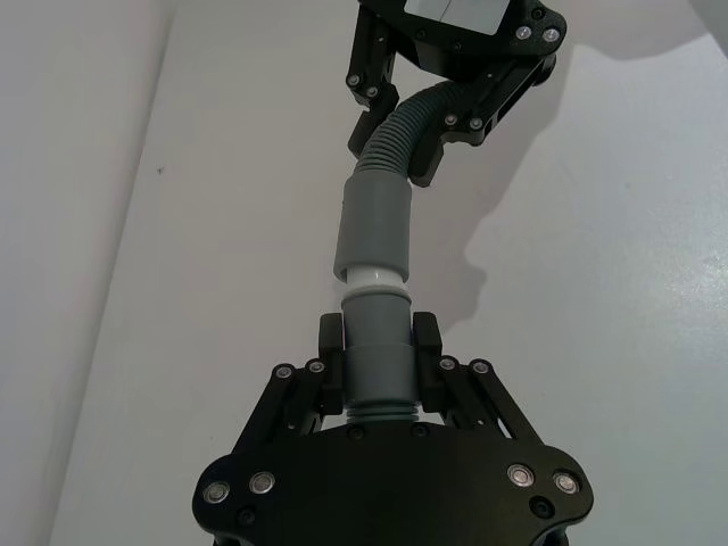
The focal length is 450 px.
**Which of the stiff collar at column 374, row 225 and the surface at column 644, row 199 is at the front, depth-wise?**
The nearer one is the stiff collar at column 374, row 225.

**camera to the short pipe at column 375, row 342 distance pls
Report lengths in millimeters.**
The camera is 138 mm from the short pipe at column 375, row 342.

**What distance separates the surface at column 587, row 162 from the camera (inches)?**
It's roughly 12 in from the lens.

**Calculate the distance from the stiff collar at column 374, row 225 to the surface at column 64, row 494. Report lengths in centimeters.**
It's about 24 cm.

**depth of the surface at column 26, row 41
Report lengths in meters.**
About 0.38 m.

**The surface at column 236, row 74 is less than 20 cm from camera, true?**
no

